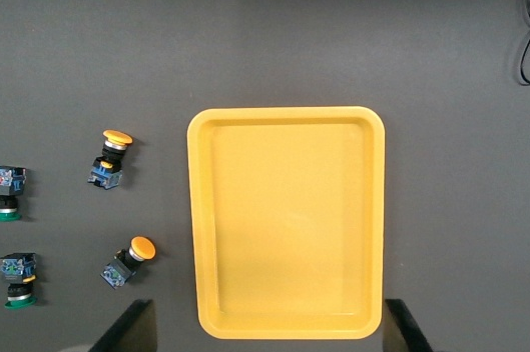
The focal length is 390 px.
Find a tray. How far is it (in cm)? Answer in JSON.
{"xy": [288, 180], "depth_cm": 55.4}
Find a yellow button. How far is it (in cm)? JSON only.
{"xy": [142, 245], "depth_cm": 56.3}
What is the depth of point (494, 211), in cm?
55.2
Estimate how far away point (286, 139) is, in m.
0.545
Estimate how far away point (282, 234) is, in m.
0.567
